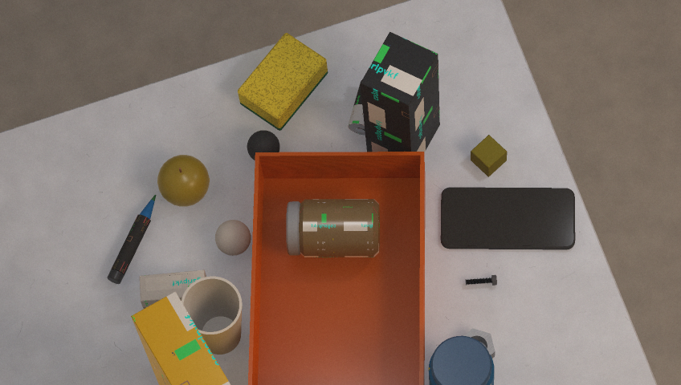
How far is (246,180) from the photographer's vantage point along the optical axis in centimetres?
289.5

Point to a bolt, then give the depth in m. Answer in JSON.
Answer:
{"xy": [483, 281], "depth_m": 2.823}

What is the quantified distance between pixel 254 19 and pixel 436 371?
3.674 ft

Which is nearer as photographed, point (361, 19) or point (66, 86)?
point (361, 19)

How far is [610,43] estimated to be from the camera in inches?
142.19

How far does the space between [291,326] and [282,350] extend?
0.100 ft

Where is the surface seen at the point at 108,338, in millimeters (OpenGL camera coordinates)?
(-276, -174, -2829)

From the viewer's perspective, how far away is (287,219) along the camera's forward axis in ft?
9.182

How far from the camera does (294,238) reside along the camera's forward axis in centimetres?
279.8

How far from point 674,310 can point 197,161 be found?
908 millimetres

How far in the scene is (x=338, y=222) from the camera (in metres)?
2.792

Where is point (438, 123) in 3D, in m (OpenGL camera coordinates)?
(0.118, 0.084, -2.892)

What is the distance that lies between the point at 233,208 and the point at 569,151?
32.33 inches

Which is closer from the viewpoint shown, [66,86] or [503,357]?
[503,357]

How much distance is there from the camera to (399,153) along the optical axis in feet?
9.241

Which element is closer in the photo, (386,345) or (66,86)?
(386,345)

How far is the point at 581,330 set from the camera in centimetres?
280.4

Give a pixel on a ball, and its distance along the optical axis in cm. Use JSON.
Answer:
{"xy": [233, 237], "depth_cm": 282.4}

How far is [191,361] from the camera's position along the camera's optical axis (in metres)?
2.515
